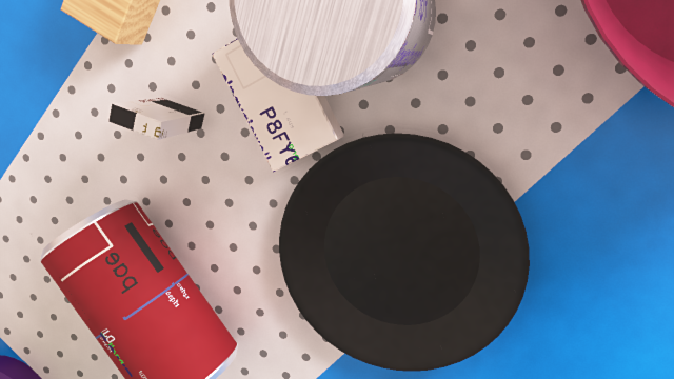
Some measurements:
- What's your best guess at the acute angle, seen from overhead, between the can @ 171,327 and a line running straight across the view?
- 55 deg
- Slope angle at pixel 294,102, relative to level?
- 0 deg
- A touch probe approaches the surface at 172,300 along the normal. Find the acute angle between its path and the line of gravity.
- 67 deg
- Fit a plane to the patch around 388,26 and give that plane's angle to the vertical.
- 90 deg
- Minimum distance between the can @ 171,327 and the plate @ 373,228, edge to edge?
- 2 in
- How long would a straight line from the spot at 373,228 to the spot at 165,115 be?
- 5 in
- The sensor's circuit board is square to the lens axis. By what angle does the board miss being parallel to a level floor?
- 19 deg
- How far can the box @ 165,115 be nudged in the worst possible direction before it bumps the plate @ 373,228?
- 3 in
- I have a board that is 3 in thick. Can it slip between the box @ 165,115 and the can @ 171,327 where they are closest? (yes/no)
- no
